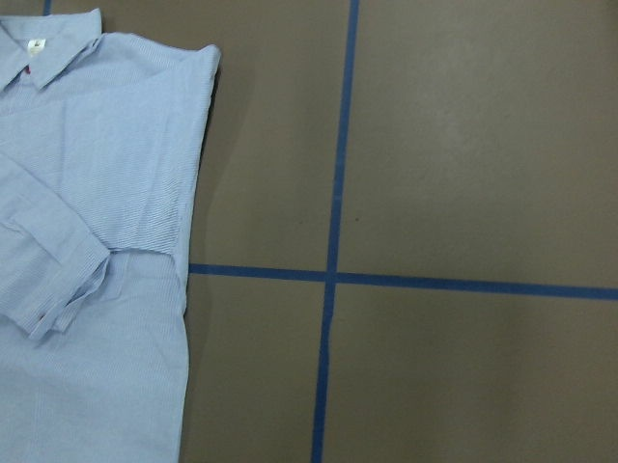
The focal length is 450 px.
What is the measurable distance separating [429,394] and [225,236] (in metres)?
0.237

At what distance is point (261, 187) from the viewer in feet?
1.479

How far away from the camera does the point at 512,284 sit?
15.06 inches

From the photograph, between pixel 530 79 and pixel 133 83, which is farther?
pixel 133 83

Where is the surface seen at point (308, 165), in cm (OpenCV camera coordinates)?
(-0.2, -6.5, 44.7)

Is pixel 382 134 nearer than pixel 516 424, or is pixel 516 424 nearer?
pixel 516 424

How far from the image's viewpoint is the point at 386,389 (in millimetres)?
380

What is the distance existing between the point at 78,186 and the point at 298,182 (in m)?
0.248

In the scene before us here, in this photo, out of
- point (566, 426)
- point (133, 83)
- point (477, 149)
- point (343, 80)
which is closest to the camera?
point (566, 426)

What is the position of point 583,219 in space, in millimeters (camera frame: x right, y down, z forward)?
(236, -9, 385)

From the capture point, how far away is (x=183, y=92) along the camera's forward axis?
0.481 metres

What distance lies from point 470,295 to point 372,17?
0.307 metres

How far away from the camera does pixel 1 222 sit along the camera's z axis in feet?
1.622

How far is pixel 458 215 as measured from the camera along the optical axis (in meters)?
0.406

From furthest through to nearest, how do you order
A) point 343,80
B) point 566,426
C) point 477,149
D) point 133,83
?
1. point 133,83
2. point 343,80
3. point 477,149
4. point 566,426

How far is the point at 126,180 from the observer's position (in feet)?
1.580

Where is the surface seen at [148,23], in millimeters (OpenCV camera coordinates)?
(-194, -248, 535)

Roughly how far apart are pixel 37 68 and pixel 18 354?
0.340m

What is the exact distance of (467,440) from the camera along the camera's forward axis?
1.176 feet

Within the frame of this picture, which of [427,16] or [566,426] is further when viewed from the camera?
[427,16]

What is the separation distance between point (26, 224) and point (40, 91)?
0.560 ft

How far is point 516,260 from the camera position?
38.7 centimetres

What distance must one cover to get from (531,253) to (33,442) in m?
0.493
